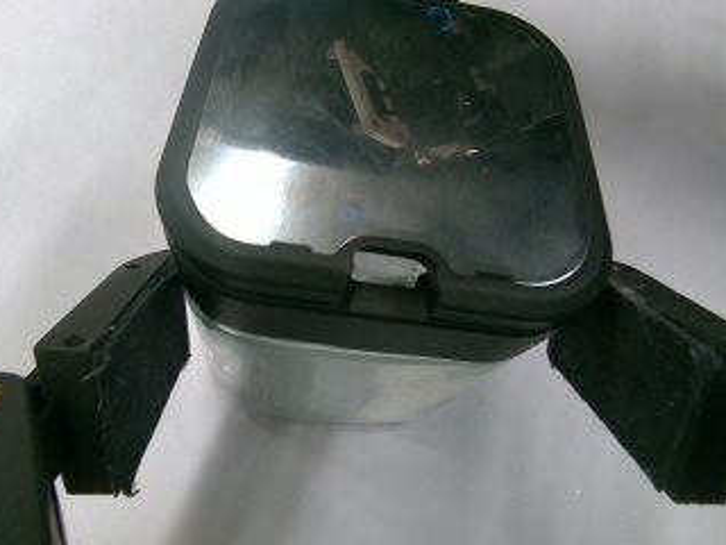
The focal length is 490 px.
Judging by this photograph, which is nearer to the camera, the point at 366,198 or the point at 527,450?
the point at 366,198

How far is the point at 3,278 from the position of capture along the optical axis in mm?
147

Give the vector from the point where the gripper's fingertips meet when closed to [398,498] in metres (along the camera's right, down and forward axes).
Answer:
(0.010, 0.062, 0.029)

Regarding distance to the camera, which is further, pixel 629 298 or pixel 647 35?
pixel 647 35

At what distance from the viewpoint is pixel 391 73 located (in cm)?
8.4

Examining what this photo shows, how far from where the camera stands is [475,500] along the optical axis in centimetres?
14.6

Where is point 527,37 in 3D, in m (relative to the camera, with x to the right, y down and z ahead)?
(0.030, -0.043, 0.092)

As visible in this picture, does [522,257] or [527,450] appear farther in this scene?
[527,450]

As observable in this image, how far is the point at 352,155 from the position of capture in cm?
7.5

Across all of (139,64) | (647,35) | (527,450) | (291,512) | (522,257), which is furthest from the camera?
(647,35)

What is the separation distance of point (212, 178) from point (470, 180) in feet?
0.126

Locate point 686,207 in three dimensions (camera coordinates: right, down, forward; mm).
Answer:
(131, -26, 211)

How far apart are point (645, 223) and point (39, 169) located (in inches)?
9.07

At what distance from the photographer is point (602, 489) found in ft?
0.507

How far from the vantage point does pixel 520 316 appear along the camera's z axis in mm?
74

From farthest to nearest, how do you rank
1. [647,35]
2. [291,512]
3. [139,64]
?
[647,35], [139,64], [291,512]

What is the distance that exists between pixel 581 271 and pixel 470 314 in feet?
0.056

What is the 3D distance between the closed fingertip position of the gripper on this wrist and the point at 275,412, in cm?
5.1

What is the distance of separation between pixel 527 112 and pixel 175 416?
12.0cm

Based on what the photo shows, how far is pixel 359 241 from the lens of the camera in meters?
0.068

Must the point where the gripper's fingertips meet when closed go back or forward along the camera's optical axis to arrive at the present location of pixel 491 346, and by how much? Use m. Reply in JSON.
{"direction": "back", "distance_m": 0.026}

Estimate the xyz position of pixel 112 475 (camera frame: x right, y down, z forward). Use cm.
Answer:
(-3.6, 2.9, 6.8)

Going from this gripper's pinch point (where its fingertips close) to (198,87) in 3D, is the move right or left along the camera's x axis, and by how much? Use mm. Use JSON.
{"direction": "left", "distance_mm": 26}

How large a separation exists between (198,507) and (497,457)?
0.089 metres

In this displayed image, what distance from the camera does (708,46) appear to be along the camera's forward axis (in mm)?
258

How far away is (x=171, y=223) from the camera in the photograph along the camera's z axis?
0.066 meters

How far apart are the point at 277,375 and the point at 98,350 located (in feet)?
0.151
